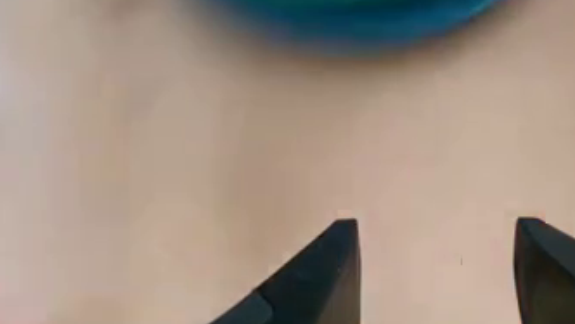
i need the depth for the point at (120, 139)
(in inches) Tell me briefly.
12.5 in from the camera.

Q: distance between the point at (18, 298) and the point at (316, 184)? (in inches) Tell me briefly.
Just about 5.7 in.

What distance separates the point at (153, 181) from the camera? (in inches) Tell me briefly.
I'd say 11.7 in.

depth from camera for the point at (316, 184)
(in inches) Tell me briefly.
It's roughly 11.0 in from the lens.

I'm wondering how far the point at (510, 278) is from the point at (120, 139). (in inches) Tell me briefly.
roughly 8.3 in

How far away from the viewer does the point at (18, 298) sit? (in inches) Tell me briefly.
10.9 in or so.

